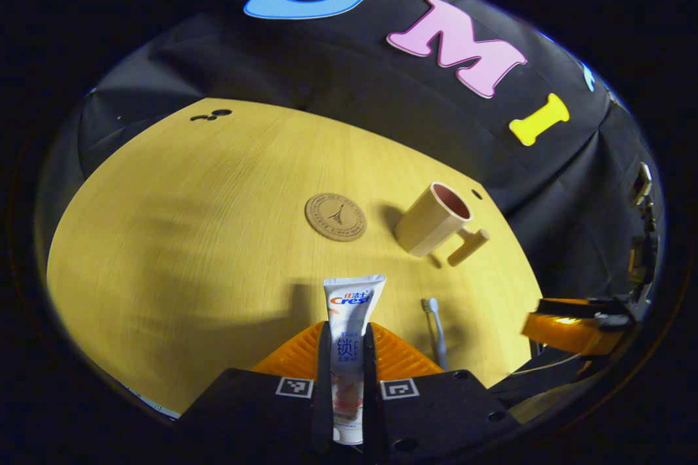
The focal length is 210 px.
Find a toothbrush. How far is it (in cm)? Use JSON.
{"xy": [439, 339], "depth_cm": 21.7}
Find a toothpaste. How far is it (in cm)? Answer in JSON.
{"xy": [351, 320], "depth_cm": 12.9}
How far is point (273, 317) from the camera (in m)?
0.173
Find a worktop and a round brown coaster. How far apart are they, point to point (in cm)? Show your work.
Worktop: pixel (193, 222), depth ~ 18.9 cm
Round brown coaster: pixel (336, 216), depth ~ 29.1 cm
Gap across the image ~ 15.9 cm
Depth gap = 29.1 - 18.9 = 10.2 cm
Distance = sqrt(gap across the image**2 + depth gap**2) = sqrt(15.9**2 + 10.2**2) = 18.9 cm
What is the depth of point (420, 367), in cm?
8.2
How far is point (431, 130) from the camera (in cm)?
54.1
